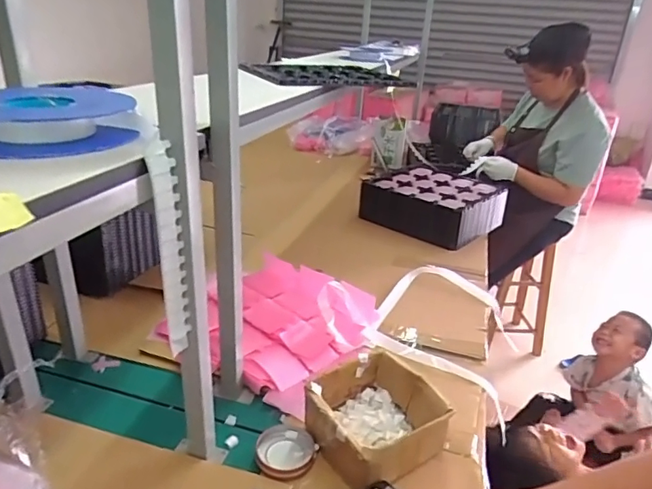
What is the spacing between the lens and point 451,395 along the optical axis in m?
0.941

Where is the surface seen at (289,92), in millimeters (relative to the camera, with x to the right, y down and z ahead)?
(-80, -340, 1113)

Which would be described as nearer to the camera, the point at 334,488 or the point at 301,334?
the point at 334,488

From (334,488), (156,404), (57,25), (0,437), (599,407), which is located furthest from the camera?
(599,407)

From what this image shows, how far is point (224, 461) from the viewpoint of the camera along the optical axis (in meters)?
0.751

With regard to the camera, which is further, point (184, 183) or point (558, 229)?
point (558, 229)

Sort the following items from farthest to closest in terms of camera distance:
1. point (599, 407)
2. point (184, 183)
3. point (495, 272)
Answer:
point (495, 272)
point (599, 407)
point (184, 183)

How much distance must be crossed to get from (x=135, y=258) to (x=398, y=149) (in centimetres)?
146.9

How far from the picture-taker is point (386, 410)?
2.726 feet

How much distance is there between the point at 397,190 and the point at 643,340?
1.008 metres

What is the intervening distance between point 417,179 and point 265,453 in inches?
47.99

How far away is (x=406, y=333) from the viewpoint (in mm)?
1061

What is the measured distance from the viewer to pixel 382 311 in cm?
113.7

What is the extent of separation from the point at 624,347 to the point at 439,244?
29.63 inches

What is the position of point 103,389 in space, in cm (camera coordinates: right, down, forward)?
(-40.0, 26.1, 90.1)

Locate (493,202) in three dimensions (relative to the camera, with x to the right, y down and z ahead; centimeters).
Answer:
(53.9, -13.6, 159.2)

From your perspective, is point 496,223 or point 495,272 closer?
point 496,223

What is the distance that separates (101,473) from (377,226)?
1116 millimetres

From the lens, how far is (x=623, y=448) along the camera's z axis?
66.68 inches

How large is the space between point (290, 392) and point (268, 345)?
4.59 inches

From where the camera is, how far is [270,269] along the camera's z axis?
1126 mm

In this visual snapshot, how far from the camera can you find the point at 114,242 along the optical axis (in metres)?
1.136

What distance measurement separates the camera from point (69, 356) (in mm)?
982
